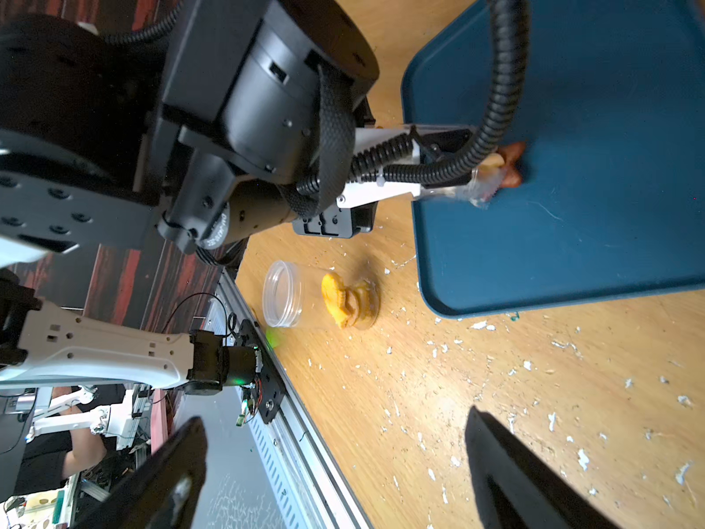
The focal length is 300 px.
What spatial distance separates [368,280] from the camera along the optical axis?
0.38 meters

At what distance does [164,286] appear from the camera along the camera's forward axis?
27.18 inches

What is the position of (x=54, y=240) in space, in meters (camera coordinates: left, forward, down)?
(0.136, 0.126, -0.010)

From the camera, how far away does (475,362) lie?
272mm

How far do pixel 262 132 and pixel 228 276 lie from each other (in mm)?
661

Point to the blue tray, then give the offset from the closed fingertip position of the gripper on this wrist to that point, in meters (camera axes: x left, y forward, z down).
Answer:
(614, 206), offset (-0.189, 0.126, -0.088)

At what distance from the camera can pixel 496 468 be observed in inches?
3.35

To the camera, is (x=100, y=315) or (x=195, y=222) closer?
(x=195, y=222)

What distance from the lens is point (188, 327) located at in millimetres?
767

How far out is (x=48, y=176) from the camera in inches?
3.91

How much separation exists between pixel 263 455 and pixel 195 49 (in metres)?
0.53

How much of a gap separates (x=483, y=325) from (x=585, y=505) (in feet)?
0.71

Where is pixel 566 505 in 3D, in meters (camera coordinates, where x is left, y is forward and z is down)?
(-0.045, 0.066, 0.047)

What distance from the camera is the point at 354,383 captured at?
370mm

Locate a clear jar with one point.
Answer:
(310,296)

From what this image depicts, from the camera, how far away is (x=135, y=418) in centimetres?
115.2

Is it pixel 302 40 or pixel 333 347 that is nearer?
pixel 302 40

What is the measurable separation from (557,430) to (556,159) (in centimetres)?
19.3

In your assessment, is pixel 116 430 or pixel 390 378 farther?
pixel 116 430
